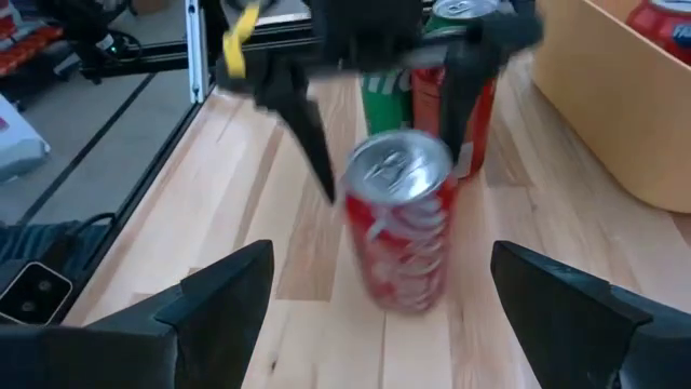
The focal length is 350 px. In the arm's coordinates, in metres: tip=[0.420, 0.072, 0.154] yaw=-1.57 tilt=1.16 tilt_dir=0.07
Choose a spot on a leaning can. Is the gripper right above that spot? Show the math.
Leaning can: at (400, 216)
Where the gripper would land: below the image
Offset right in the image ≈ 0.007 m
Offset up in the image ≈ 0.056 m
Image right, in the arm's axes = (cos(yaw), sin(yaw)) = (cos(-1.57), sin(-1.57)) = (0.001, -1.000)
Image up, in the arm's axes = (-sin(yaw), cos(yaw)) = (1.000, 0.001)
Move = offset right × image right + offset up × image up = 0.007 × (0.001, -1.000) + 0.056 × (1.000, 0.001) = (0.056, -0.007) m
Target = tip + move = (0.420, 0.072) + (0.056, -0.007) = (0.476, 0.065) m
Distance to move = √(0.056² + (-0.007)²) = 0.056 m
Lined up (within 0.02 m)? 0.056 ≥ 0.02, so no
